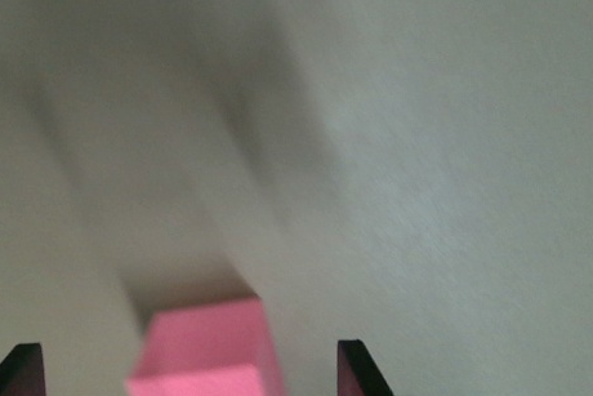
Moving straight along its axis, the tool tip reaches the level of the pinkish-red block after 5 centimeters.
